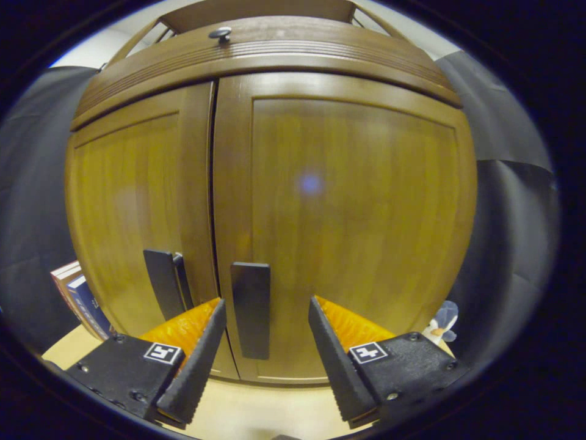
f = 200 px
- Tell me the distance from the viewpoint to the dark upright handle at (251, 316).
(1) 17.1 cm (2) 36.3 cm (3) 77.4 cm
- 1
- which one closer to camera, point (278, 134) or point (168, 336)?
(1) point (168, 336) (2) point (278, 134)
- 1
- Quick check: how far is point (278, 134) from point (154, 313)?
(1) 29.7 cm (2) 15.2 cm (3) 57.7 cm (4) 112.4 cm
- 1
